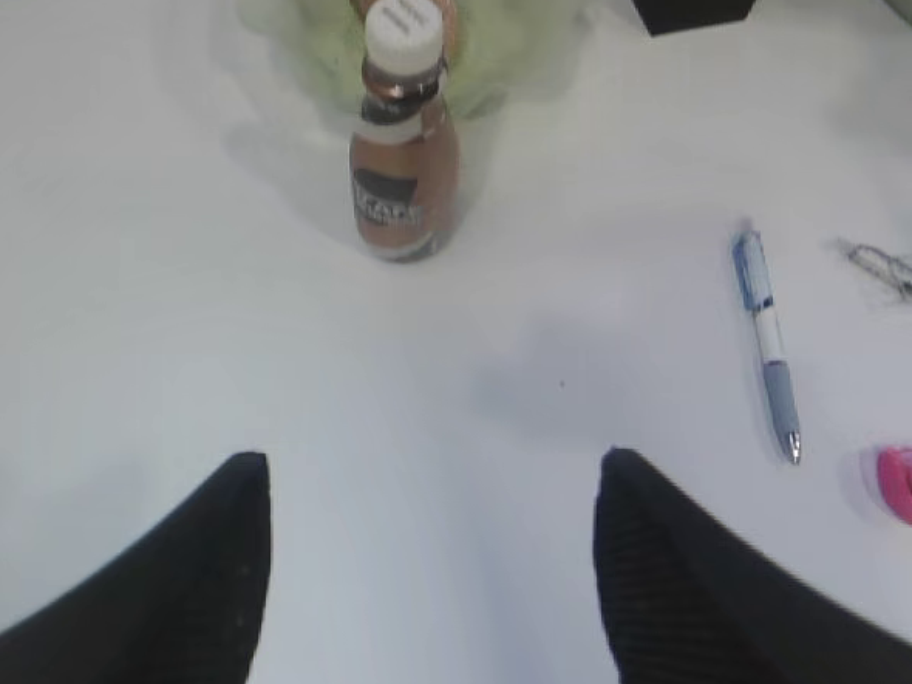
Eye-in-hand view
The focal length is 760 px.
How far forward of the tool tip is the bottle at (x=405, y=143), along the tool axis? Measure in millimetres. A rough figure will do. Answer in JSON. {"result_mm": 254}
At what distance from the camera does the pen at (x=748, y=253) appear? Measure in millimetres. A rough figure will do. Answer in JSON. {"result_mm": 443}
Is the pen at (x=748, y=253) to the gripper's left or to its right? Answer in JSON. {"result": "right"}
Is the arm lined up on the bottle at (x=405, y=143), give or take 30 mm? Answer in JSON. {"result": true}
